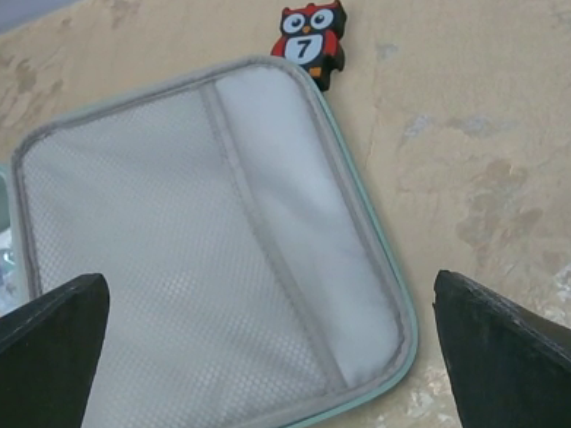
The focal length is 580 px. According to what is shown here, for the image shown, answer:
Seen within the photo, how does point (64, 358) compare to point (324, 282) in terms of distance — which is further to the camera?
point (324, 282)

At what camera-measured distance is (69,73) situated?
21.91 inches

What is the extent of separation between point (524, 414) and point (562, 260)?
0.254 meters

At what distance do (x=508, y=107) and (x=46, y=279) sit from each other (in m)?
0.311

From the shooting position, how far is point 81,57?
55.8 cm

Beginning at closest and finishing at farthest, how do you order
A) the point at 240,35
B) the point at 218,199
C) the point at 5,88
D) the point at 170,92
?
1. the point at 218,199
2. the point at 170,92
3. the point at 240,35
4. the point at 5,88

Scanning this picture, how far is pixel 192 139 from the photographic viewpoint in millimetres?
389

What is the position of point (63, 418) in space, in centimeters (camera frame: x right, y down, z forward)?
(-4.7, 4.3, 11.9)

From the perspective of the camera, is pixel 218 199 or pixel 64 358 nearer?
pixel 64 358

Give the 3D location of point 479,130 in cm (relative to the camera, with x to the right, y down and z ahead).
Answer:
(12.4, -5.3, 37.0)

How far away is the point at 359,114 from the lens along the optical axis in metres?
0.409

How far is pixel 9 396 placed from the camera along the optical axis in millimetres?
94

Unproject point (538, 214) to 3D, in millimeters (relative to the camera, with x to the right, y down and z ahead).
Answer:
(147, 0, 337)

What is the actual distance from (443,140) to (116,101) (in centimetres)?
23.0

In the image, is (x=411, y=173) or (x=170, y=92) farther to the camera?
(x=170, y=92)

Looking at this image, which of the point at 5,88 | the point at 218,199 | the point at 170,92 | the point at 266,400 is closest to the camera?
the point at 266,400

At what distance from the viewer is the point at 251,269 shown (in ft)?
1.141

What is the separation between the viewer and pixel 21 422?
3.89 inches

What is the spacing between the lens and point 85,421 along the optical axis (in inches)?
12.28

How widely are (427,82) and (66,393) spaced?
13.26 inches

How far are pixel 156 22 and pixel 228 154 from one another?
0.220 m

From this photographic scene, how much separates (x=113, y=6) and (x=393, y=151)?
34.4 centimetres

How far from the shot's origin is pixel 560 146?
1.136 feet
